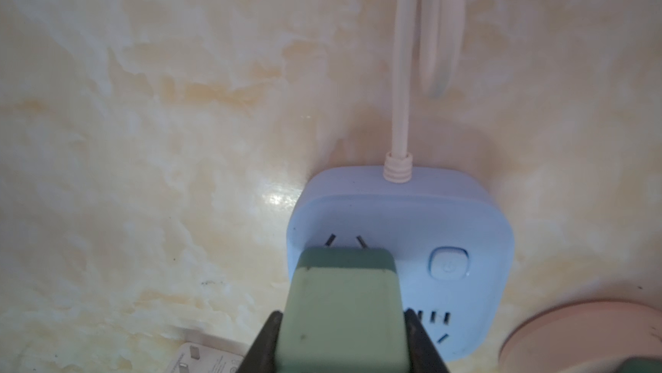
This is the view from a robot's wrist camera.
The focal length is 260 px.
**Question:** The arm sets a ruler down so it separates the green plug from the power button @ (448, 267). Which side of the ruler is the green plug on in the image, left or right?
**Answer:** Left.

**Question:** To slide the power button @ (448, 267) toward the green plug, which way should I push it, right or left, from the camera's view?
**Answer:** Left.

